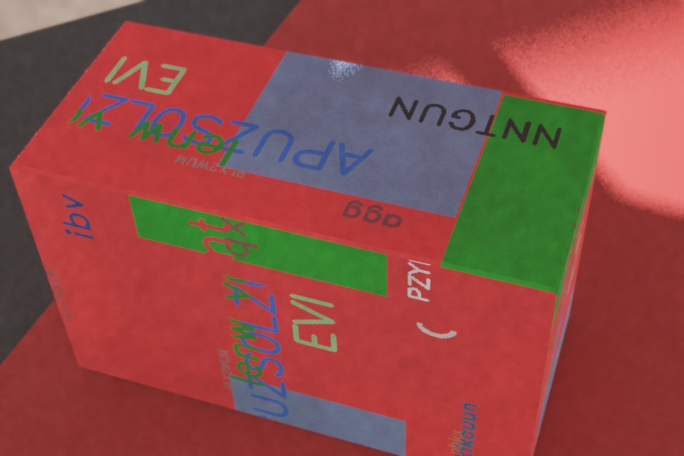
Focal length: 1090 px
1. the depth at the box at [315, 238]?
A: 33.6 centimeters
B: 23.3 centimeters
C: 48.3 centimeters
B
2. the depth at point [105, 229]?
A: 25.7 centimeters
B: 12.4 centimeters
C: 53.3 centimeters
A
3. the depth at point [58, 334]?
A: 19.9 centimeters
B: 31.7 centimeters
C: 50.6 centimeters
B
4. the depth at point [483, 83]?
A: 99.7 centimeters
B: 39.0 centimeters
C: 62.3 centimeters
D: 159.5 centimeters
B
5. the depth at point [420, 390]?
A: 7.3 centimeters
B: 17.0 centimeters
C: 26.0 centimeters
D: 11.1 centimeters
C
